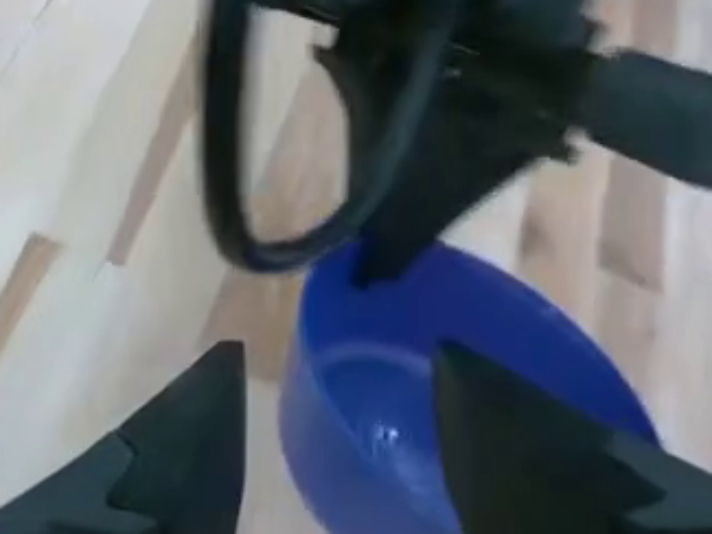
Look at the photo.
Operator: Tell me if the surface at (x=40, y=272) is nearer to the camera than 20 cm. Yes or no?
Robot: No.
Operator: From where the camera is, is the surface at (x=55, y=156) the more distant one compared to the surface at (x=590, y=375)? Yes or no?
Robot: Yes.
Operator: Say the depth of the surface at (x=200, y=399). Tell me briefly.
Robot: Roughly 8.2 cm from the viewpoint.
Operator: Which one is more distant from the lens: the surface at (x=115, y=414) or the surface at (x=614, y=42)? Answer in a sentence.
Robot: The surface at (x=614, y=42) lies farther out.
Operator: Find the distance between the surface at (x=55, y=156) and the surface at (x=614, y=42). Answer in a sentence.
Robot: I get 32.7 cm.
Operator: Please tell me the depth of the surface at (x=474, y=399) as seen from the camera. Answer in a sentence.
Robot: I'd estimate 9.0 cm.
